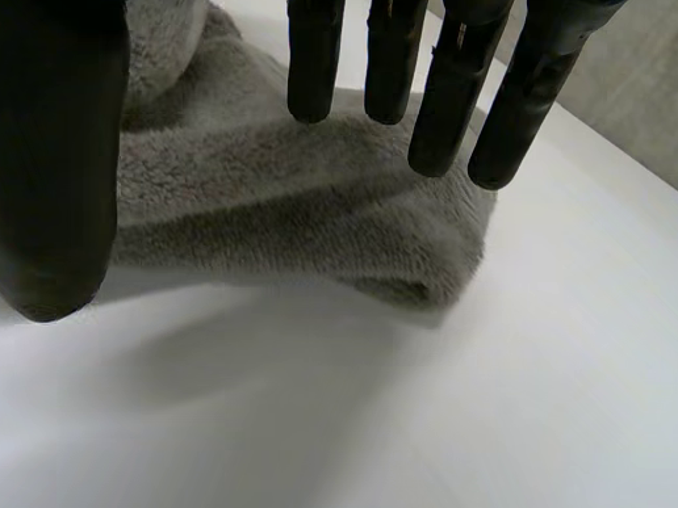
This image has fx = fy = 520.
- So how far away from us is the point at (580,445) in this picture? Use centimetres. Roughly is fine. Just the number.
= 26
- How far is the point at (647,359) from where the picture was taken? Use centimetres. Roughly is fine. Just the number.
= 32
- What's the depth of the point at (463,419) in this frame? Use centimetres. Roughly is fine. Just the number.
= 24
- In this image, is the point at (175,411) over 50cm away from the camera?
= nope
